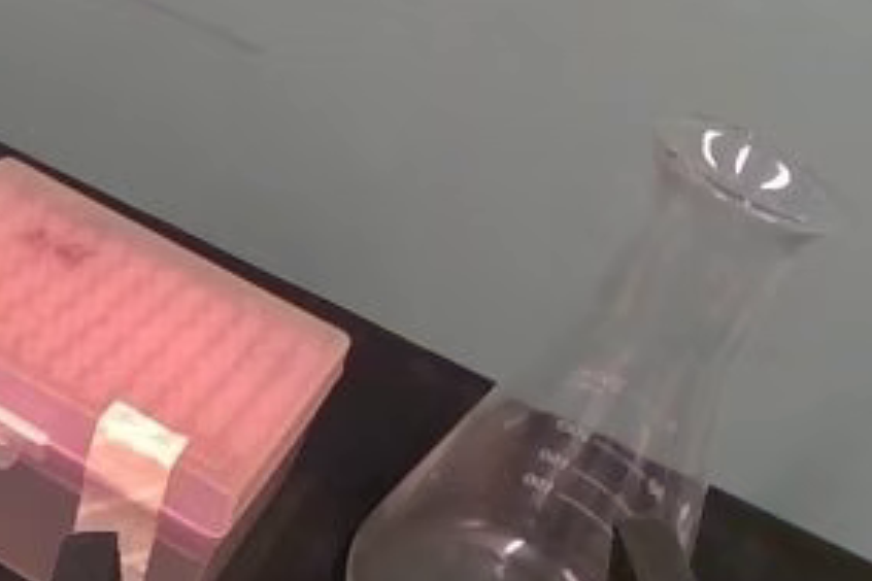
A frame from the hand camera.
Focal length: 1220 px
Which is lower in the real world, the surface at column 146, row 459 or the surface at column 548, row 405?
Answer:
the surface at column 146, row 459
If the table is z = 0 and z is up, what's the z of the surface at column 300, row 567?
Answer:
0.0 centimeters
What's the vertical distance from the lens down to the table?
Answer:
23.3 centimeters
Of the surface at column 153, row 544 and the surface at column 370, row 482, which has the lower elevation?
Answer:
the surface at column 370, row 482
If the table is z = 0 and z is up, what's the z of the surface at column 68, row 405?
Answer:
5.4 centimeters
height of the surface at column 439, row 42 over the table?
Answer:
1.7 centimeters
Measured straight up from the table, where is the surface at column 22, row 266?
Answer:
5.1 centimeters
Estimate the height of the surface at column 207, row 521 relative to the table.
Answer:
4.5 centimeters
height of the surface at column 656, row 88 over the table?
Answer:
4.1 centimeters
